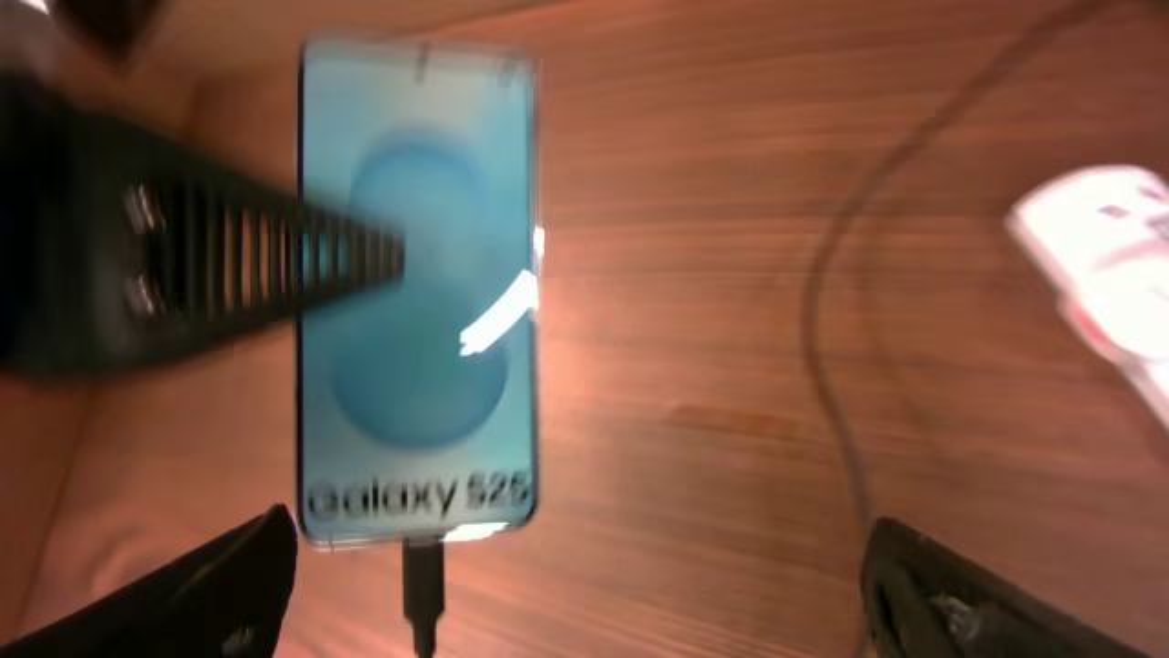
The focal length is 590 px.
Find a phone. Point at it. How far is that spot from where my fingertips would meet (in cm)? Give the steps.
Where the fingertips would meet: pixel (577, 545), depth ≈ 9.5 cm
Phone: pixel (415, 353), depth ≈ 17.7 cm
Forward = object depth − fingertip depth = 17.7 − 9.5 = 8.2 cm
Right of the fingertips ≈ -4.8 cm
Down from the fingertips ≈ -2.7 cm
Straight-line distance = √(forward² + right² + down²) = √(8.2² + (-4.8)² + (-2.7)²) = 9.9 cm
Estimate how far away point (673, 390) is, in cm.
42.9
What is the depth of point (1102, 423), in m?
0.324
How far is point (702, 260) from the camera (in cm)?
44.6
